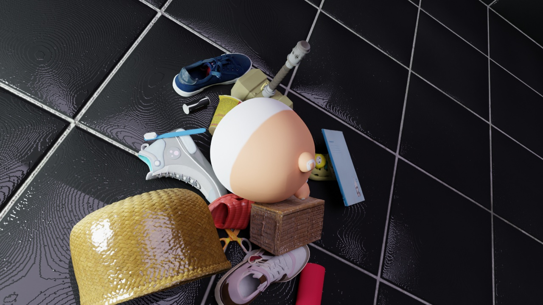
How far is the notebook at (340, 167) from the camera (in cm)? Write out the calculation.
Opposite edges: (331, 130), (355, 204)
True span across the line of sight ≈ 25.6 cm
Span in the image = sqrt((355 - 331)^2 + (204 - 130)^2) = 78 px
Focal length ≈ 390 px
Depth = focal length * true span / span in the image = 390 * 25.6 / 78 = 128.0 cm
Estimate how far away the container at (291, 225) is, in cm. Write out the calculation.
Opposite edges: (249, 224), (323, 224)
True span across the line of sight ≈ 19.5 cm
Span in the image = 323 - 249 = 74 px
Depth = focal length * true span / span in the image = 390 * 19.5 / 74 = 102.8 cm
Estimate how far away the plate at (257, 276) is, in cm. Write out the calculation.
Opposite edges: (258, 249), (257, 285)
True span across the line of sight ≈ 9.8 cm
Span in the image = sqrt((258 - 257)^2 + (285 - 249)^2) = 36 px
Depth = focal length * true span / span in the image = 390 * 9.8 / 36 = 106.2 cm
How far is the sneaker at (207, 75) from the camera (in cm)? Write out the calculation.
Opposite edges: (172, 85), (251, 61)
True span across the line of sight ≈ 25.9 cm
Span in the image = sqrt((251 - 172)^2 + (85 - 61)^2) = 83 px
Depth = focal length * true span / span in the image = 390 * 25.9 / 83 = 121.7 cm
